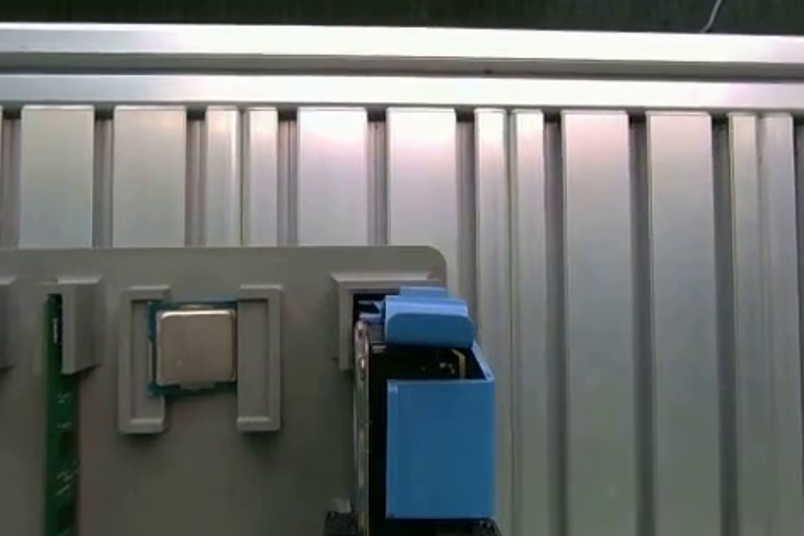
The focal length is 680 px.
Suppose the fingers open to 0.6 inches. Is the chip located at (193, 345) narrow enough to slip between them? Answer: no
Direction in the image for moving the chip located at (193, 345) to the green memory stick located at (60, 442)? Answer up or down. Answer: down
If the robot picked up the green memory stick located at (60, 442), would it need to carry it left or right to reach the disk located at (436, 429)? Answer: right
is the chip located at (193, 345) left or right of the green memory stick located at (60, 442) in this picture? Answer: right
The disk located at (436, 429) stays put; to reach it, must the chip located at (193, 345) move farther from the camera or closer to it? Answer: closer
What depth direction, closer to the camera or farther from it, takes the disk located at (436, 429) to the green memory stick located at (60, 442)? Answer: farther
